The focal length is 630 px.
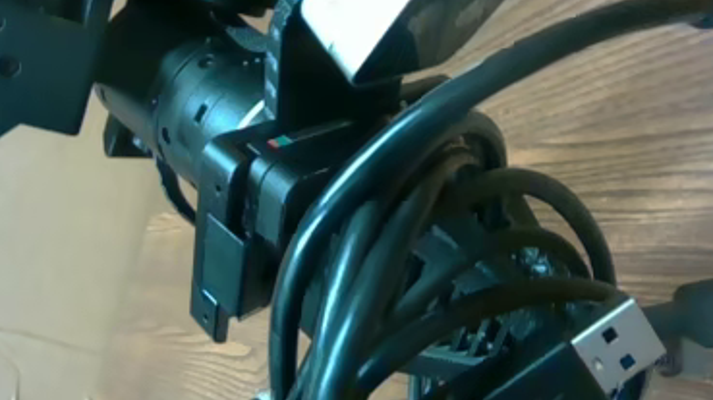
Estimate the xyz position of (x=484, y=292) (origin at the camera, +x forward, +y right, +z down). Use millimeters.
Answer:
(127, 25, 19)

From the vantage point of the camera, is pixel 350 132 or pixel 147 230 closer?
pixel 350 132

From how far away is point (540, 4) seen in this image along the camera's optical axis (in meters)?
0.440

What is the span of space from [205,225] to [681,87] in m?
0.276

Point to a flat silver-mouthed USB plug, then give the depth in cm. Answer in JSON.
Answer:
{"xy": [609, 337], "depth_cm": 14.2}

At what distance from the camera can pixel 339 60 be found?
142 millimetres

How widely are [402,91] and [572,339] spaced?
9.0 centimetres

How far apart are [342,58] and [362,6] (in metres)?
0.013

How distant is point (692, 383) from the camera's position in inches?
10.91

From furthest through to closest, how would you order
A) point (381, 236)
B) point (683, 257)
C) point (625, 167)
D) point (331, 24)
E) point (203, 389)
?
point (203, 389)
point (625, 167)
point (683, 257)
point (331, 24)
point (381, 236)

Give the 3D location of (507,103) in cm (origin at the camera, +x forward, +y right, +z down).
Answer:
(43.3, 10.2, -6.6)

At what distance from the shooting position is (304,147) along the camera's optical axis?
15.5 cm

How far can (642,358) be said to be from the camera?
0.143 metres

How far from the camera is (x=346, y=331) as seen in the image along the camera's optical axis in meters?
0.089

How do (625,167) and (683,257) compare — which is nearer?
(683,257)

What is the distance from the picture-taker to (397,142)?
94 millimetres

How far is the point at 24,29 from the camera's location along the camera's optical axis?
0.174m

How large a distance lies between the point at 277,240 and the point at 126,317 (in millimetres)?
842
